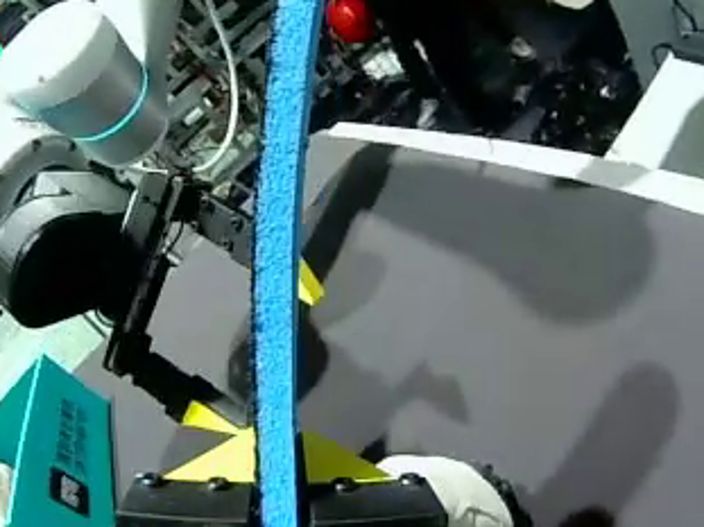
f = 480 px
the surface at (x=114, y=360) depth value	263 mm.
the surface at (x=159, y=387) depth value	265 mm.
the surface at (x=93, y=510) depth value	432 mm.
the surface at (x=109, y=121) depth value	352 mm.
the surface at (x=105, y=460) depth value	534 mm.
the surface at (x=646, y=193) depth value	371 mm.
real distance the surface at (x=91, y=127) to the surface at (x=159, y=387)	228 mm.
